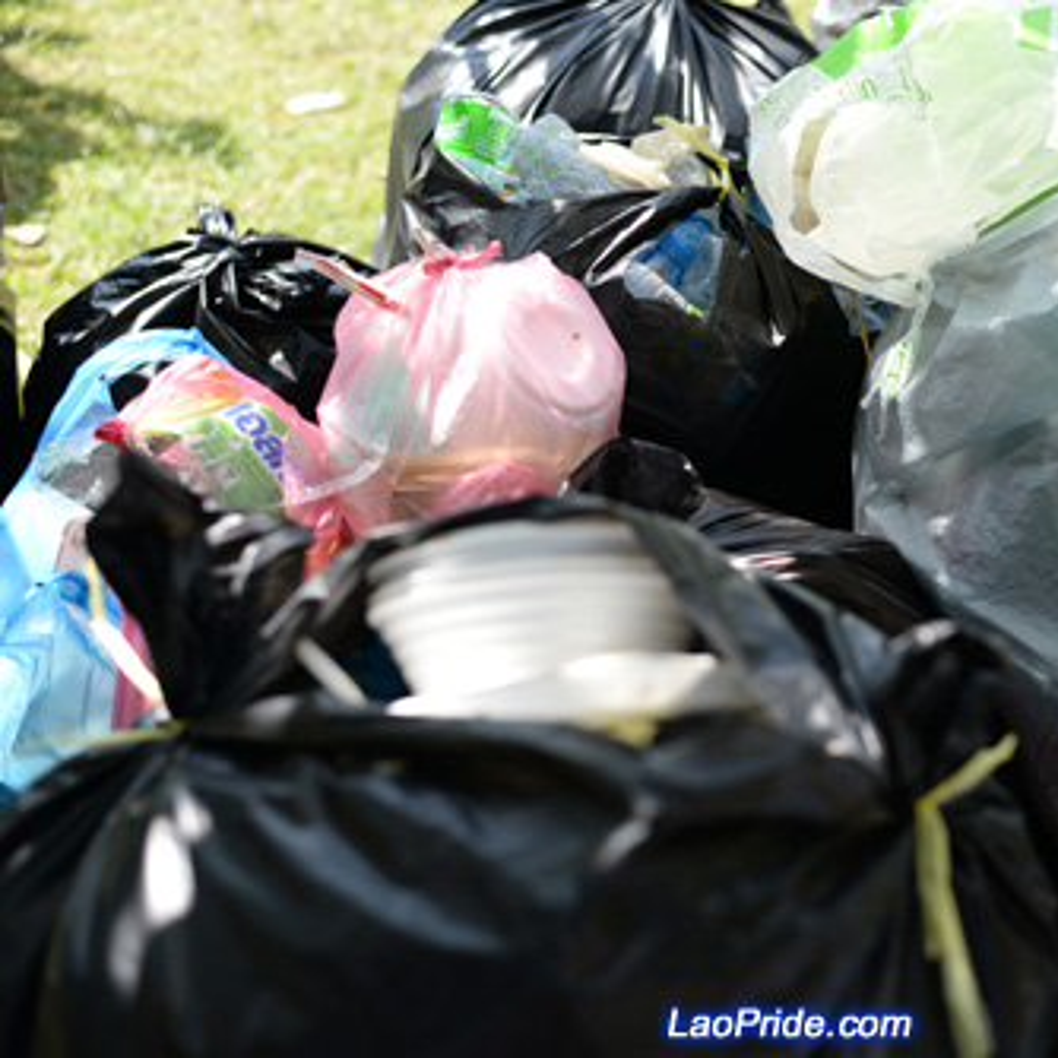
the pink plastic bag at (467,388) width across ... 0.21 metres
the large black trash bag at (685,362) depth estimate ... 1.75 metres
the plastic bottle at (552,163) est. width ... 0.06 metres
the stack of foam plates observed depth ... 1.28 metres
